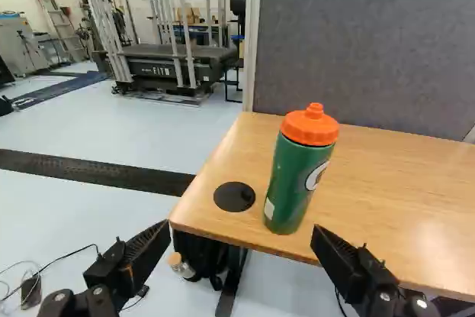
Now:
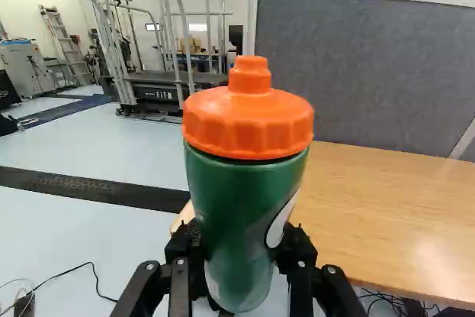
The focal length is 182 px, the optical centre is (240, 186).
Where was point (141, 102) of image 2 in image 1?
[137, 79]
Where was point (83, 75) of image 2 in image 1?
[76, 50]
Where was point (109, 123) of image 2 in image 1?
[105, 102]
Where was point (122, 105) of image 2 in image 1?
[118, 83]
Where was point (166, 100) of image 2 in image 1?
[164, 77]
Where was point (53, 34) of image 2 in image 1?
[43, 6]
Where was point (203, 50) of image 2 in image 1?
[202, 20]
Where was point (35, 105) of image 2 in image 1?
[29, 83]
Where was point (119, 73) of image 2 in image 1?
[113, 48]
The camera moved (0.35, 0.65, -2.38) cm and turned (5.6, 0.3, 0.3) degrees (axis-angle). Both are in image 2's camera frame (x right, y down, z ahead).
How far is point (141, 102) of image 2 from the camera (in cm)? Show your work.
Match in image 1: (137, 79)
Lens distortion: small
Without the rotation = (137, 79) rotated by (-5.6, -0.3, -0.3) degrees = (140, 102)
Shift in x = 140 - 141 = -1 px, too small to triangulate
Estimated depth ≈ 282.4 cm
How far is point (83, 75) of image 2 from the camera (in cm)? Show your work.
Match in image 1: (76, 50)
Lens distortion: too large to triangulate
Estimated depth ≈ 589.1 cm
